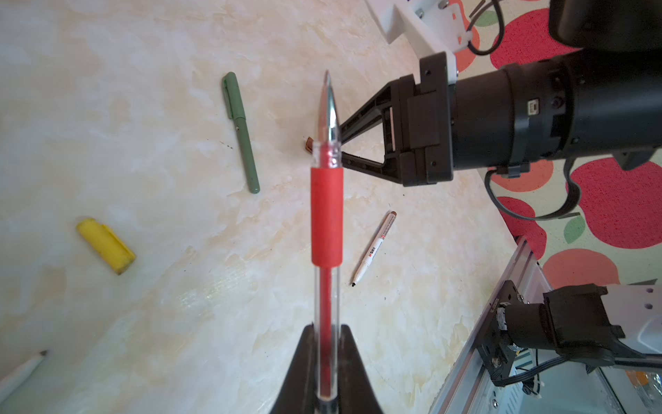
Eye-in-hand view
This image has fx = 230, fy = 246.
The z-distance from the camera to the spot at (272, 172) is 26.4 cm.
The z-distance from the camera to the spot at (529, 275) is 56.7 cm.
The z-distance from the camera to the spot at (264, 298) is 21.6 cm.
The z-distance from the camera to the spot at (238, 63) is 28.9 cm.
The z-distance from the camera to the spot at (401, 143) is 14.0 cm.
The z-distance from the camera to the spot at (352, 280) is 27.7 cm.
